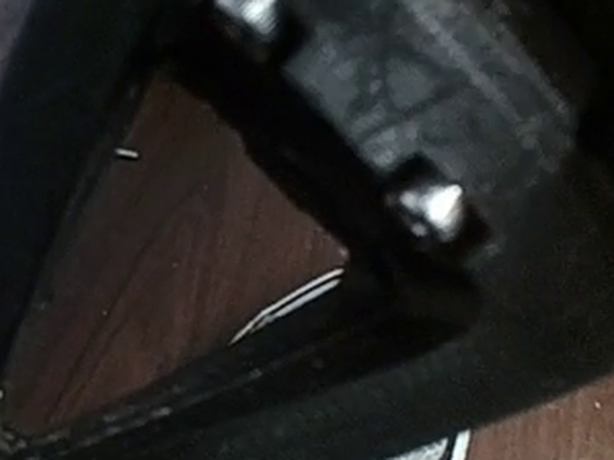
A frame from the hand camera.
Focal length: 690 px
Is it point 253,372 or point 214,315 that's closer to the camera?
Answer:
Point 253,372
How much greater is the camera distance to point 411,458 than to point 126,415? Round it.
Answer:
12 centimeters
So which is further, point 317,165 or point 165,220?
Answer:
Point 165,220
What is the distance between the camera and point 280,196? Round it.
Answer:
31 centimeters
